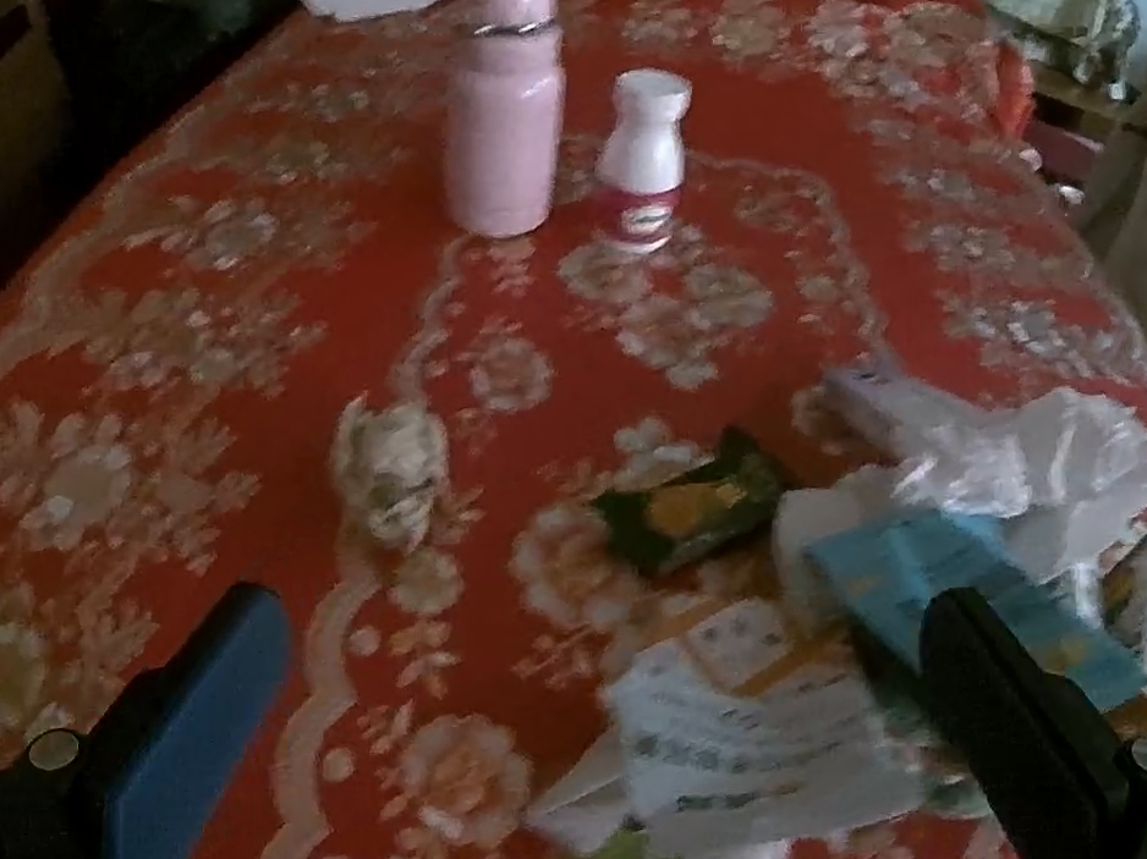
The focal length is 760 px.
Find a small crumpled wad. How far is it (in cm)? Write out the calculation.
Pixel: (390, 466)
Edge pixels: (383, 551), (393, 406)
Apparent size = √((393 - 383)² + (551 - 406)²) = 145 px
Physical size ≈ 5.9 cm
Depth = focal length × physical size / apparent size = 760 × 5.9 / 145 = 30.9 cm
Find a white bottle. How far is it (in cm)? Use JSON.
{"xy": [643, 160], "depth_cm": 42.8}
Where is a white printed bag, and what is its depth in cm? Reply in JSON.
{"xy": [739, 741], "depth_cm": 21.4}
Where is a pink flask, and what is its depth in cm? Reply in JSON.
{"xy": [506, 130], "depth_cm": 41.3}
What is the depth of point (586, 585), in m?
0.301
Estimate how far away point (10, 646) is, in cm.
23.0
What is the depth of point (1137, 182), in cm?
96.5
